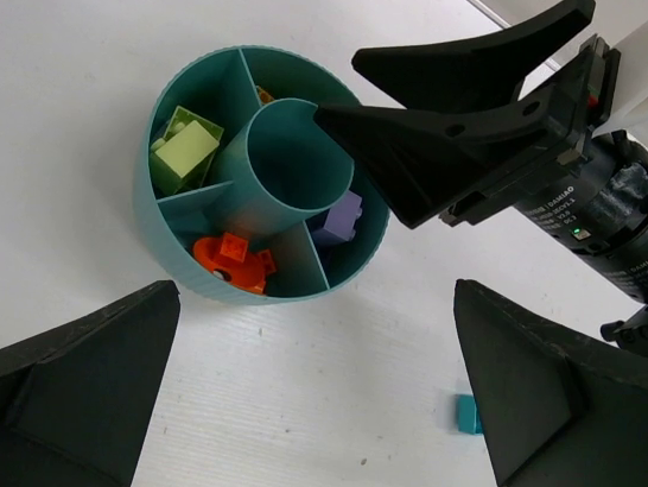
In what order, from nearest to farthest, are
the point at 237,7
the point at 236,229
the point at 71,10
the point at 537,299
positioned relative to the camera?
1. the point at 236,229
2. the point at 71,10
3. the point at 237,7
4. the point at 537,299

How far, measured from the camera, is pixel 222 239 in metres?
0.293

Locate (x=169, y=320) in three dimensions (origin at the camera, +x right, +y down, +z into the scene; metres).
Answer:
(-0.048, 0.024, 0.145)

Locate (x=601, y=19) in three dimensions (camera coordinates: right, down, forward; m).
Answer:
(0.323, -0.261, 0.529)

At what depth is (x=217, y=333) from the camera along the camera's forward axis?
1.060 ft

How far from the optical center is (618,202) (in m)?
0.213

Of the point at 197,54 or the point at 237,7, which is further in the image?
the point at 237,7

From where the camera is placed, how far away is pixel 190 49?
1.143 ft

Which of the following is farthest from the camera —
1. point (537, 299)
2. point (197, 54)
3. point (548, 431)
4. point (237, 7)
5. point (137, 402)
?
point (537, 299)

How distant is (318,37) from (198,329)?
26.9cm

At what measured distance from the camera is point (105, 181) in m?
0.304

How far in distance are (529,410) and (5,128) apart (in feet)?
1.049

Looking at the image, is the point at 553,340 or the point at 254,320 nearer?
the point at 553,340

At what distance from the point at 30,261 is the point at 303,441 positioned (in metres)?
0.217

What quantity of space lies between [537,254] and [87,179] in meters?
0.435

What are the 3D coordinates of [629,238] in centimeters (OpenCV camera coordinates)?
(14.7, -0.3, 21.9)

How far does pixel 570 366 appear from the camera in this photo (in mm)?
78

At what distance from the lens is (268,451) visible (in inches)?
12.79

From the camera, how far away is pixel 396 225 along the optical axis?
1.358ft

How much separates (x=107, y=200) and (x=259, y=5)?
0.207 metres

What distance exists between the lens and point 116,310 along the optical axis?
4.52 inches

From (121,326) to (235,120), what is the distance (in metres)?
0.200

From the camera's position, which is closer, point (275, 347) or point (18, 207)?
point (18, 207)
